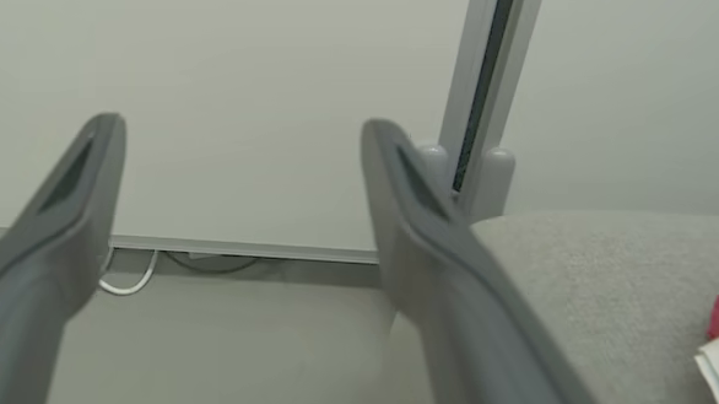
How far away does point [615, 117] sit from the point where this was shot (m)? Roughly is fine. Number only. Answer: 0.75
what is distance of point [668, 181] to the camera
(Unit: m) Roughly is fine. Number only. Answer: 0.81
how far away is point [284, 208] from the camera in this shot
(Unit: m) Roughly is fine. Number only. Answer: 0.77
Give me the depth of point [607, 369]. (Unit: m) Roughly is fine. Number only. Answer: 0.33
